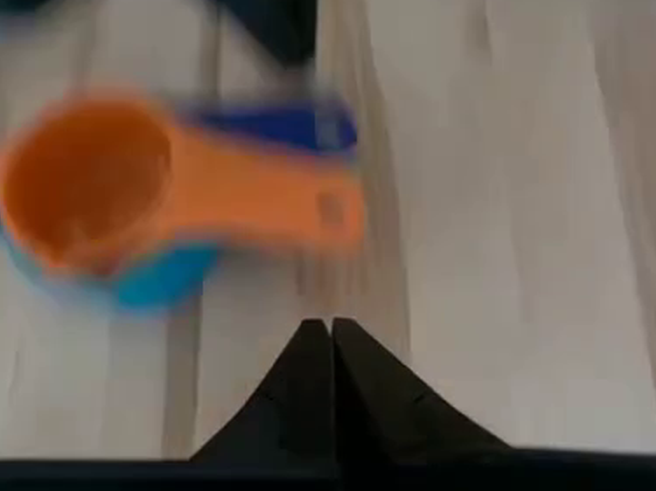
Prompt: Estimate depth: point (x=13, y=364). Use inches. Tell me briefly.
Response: 9.8 in.

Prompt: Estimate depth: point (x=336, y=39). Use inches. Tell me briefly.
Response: 11.3 in.

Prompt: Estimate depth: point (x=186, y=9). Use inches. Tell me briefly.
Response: 12.1 in.

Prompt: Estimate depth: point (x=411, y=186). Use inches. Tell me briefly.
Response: 10.1 in.

